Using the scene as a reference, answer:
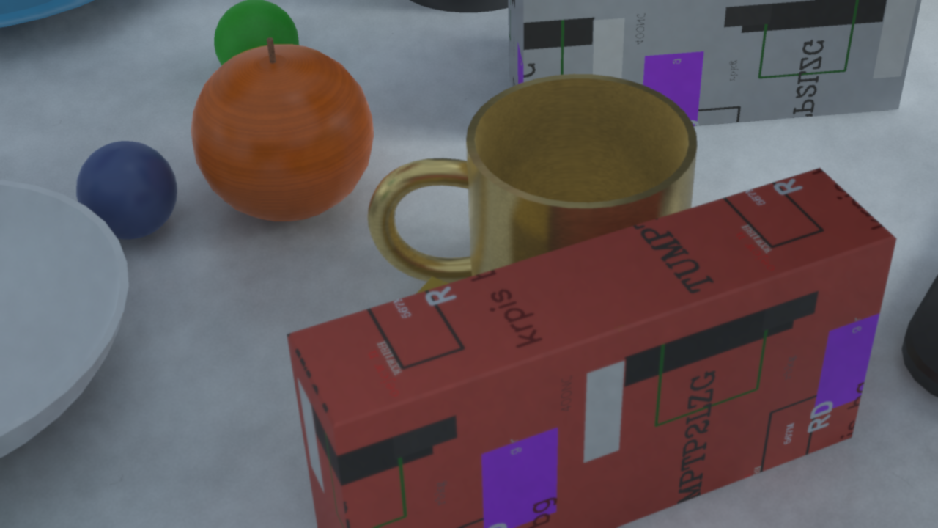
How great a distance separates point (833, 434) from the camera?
46.3 cm

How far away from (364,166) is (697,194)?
0.140 m

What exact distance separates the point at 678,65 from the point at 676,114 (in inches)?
4.42

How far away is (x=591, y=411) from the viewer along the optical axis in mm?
401

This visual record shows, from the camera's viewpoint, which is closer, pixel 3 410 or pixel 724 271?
pixel 724 271

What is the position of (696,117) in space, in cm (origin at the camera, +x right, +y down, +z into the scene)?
(10.1, -6.5, 60.8)

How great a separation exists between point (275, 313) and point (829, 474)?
21.3 centimetres

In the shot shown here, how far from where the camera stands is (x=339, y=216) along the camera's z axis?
1.871 feet

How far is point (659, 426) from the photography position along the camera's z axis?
419 mm

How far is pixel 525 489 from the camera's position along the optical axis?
410 mm

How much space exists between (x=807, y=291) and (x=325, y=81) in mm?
216

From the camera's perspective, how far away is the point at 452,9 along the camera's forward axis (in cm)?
69.2

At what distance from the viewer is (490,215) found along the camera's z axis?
0.466m

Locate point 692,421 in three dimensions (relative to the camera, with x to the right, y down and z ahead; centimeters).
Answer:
(6.9, 4.9, 42.5)

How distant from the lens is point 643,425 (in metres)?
0.415

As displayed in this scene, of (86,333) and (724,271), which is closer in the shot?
(724,271)
